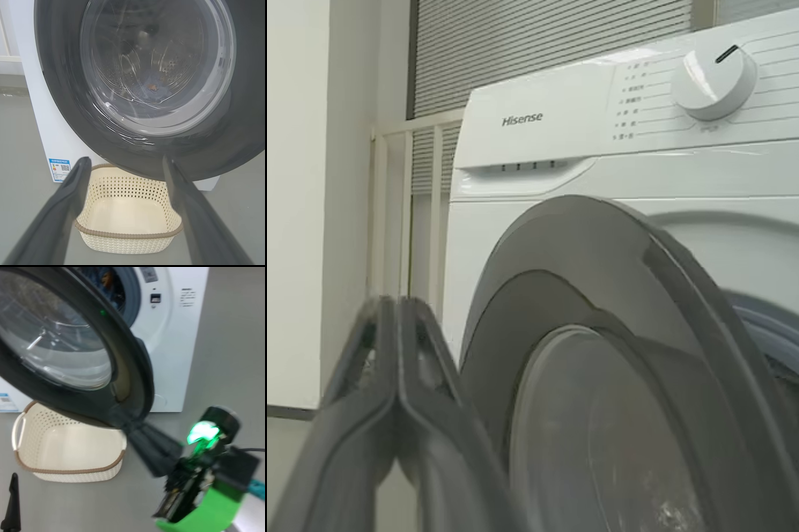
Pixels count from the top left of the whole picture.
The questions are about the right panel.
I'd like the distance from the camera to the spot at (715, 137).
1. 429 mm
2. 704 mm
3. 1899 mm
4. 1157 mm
1. 429 mm

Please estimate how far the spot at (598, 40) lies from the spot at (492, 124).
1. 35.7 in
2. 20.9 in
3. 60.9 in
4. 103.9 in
1. 35.7 in

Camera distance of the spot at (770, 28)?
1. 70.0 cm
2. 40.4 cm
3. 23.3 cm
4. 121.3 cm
2. 40.4 cm

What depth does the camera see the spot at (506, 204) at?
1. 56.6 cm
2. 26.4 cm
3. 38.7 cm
1. 56.6 cm

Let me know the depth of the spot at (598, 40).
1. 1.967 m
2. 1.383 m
2. 1.383 m

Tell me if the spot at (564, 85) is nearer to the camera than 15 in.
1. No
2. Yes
1. No

